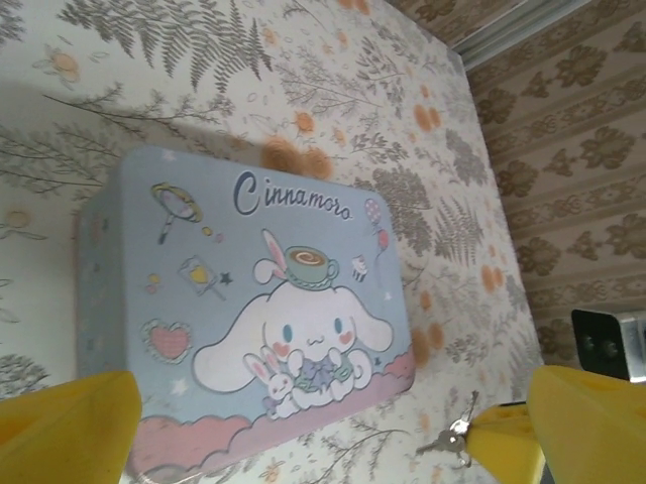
[request] how long the pale blue cartoon tin box located at (238, 284) in real life
Give it in centimetres. Roughly is fine. Number only.
[reply] 18
[request] Edge to edge, how wide is the pale blue cartoon tin box located at (238, 284) (centimetres)? Roughly is fine. Number only.
[reply] 13
[request] What's the distance from my viewpoint to the pale blue cartoon tin box located at (238, 284) (centimetres)? Roughly is fine. Number only.
[reply] 17
